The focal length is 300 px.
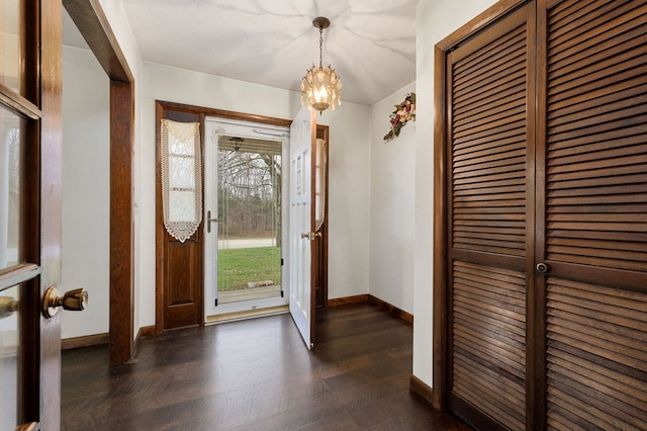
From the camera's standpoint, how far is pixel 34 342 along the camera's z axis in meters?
0.61

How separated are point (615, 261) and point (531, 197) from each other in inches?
13.9

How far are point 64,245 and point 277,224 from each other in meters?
1.89

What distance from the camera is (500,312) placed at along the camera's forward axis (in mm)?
1396

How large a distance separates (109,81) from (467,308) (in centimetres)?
301

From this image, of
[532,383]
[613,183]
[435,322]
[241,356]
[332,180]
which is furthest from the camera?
[332,180]

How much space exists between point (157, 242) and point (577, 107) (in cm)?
304

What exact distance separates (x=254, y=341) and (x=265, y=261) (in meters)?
1.05

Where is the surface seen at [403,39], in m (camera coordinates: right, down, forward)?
(0.63, -1.38, 2.33)

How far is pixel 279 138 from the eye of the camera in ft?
10.9

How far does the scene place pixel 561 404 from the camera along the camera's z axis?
1.15 m

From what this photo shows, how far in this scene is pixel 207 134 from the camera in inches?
118

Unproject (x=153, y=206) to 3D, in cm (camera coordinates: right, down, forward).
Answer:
(-157, -8, 273)

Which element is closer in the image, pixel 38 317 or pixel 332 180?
pixel 38 317

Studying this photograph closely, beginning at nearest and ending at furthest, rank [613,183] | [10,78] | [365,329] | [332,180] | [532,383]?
[10,78], [613,183], [532,383], [365,329], [332,180]

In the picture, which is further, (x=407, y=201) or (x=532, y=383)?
(x=407, y=201)

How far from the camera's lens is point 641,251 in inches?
37.9

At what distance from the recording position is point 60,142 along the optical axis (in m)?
0.73

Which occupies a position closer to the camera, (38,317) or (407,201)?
(38,317)

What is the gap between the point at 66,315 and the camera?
2.45 meters

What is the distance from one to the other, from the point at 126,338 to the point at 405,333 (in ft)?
7.54

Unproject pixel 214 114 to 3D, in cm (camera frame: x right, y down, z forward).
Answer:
(-109, -101, 297)

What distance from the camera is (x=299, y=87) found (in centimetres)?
321
